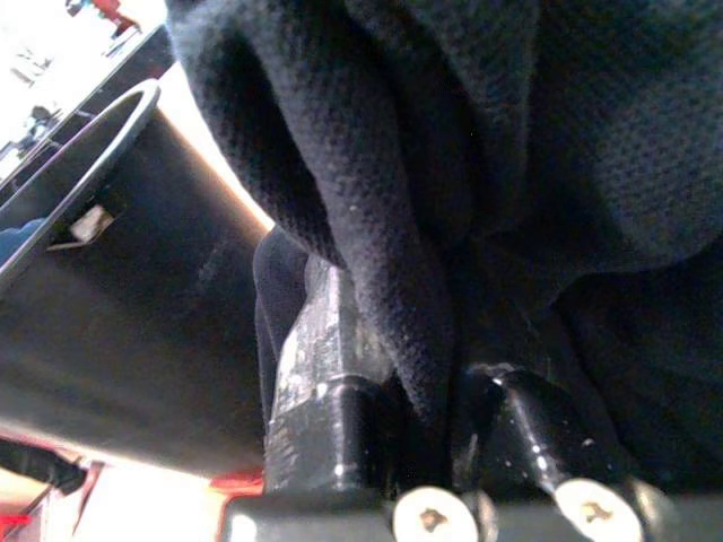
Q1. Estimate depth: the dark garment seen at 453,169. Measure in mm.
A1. 57 mm.

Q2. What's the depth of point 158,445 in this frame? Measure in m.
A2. 0.316 m.

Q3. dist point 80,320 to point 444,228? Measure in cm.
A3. 25.1 cm.

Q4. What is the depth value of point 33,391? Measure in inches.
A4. 9.8 in.

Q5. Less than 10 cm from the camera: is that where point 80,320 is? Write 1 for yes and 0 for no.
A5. 0

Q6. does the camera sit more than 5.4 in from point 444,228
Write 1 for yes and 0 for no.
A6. 0

